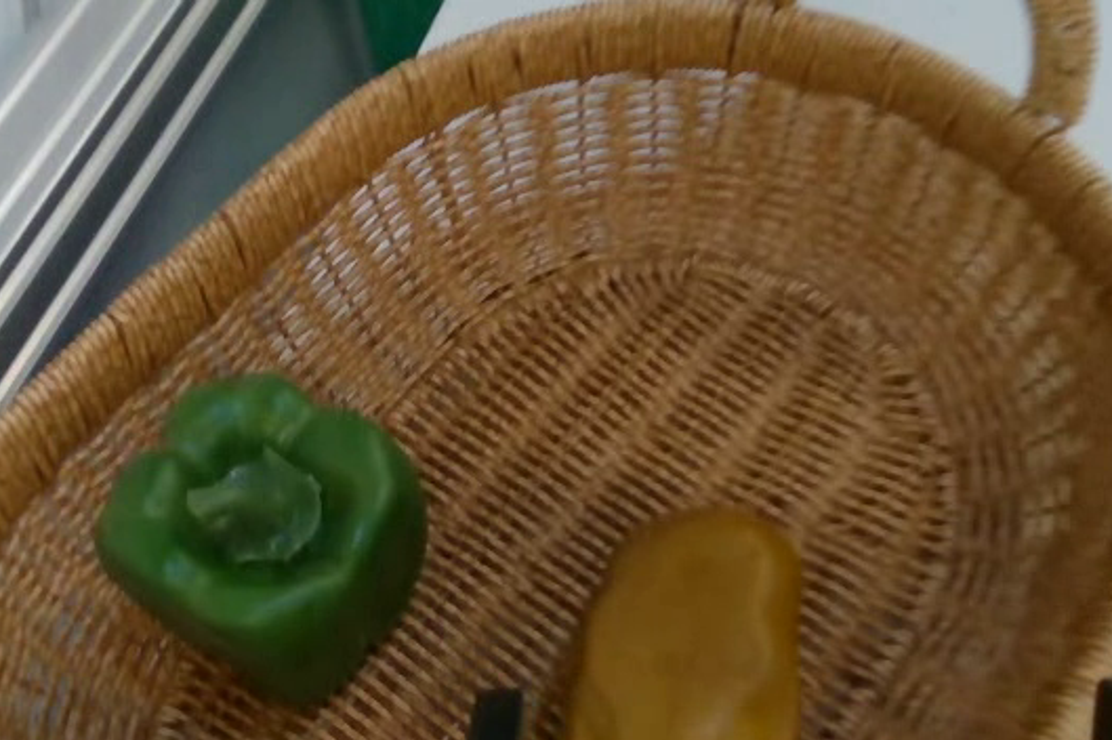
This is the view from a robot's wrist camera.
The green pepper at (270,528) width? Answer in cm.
8 cm
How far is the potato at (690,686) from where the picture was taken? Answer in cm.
30 cm
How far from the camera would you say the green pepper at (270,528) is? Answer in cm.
31 cm
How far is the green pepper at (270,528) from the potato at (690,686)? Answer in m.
0.11 m
